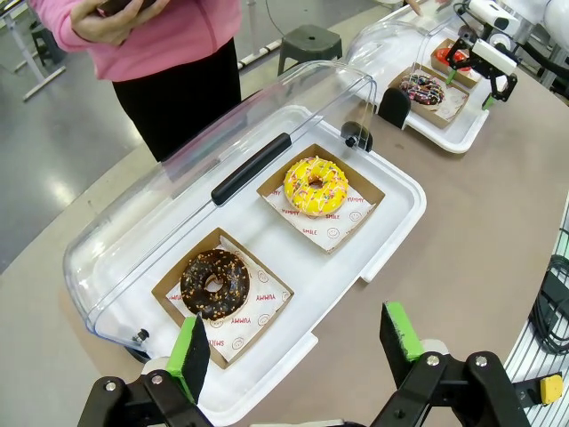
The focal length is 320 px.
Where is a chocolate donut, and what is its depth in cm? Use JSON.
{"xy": [218, 262], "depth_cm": 40.9}
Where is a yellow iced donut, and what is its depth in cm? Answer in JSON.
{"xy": [323, 197], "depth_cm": 45.2}
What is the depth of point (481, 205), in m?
0.483
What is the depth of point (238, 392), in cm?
36.0
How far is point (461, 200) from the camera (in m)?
0.488
